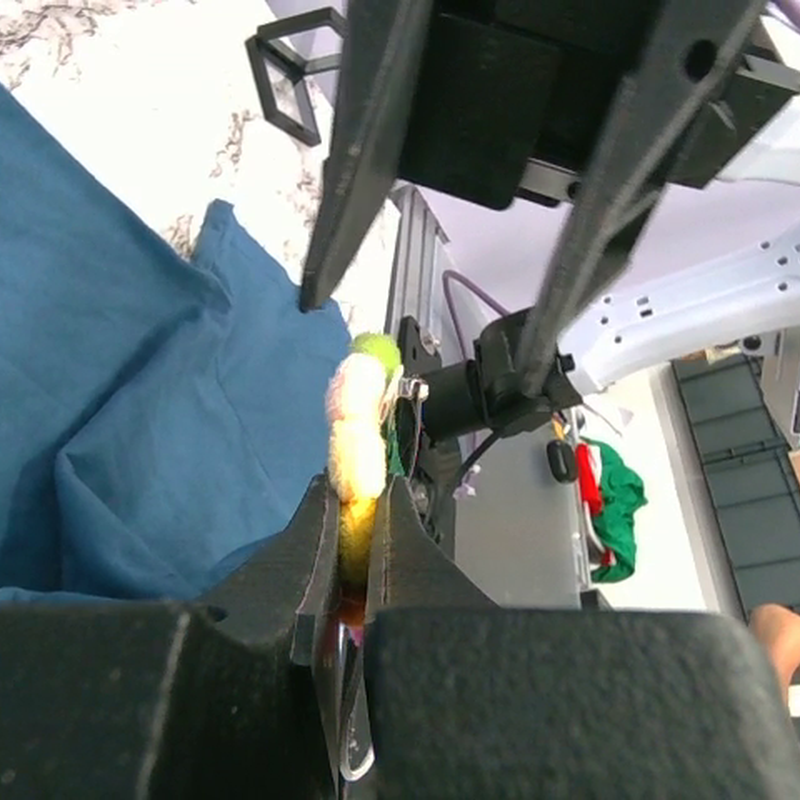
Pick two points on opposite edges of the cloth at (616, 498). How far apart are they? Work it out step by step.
True span ≈ 25.1 cm
Endpoints: (615, 451), (620, 581)
Span in the image = √((620 − 615)² + (581 − 451)²) = 130 px
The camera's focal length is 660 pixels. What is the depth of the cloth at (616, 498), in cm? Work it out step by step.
Depth = focal length × true span ÷ span in the image = 660 × 25.1 ÷ 130 = 127.4 cm
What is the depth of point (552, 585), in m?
0.806
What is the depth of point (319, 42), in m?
0.535
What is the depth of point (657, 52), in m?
0.143
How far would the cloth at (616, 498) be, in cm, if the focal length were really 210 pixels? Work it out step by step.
Depth = focal length × true span ÷ span in the image = 210 × 25.1 ÷ 130 = 40.5 cm
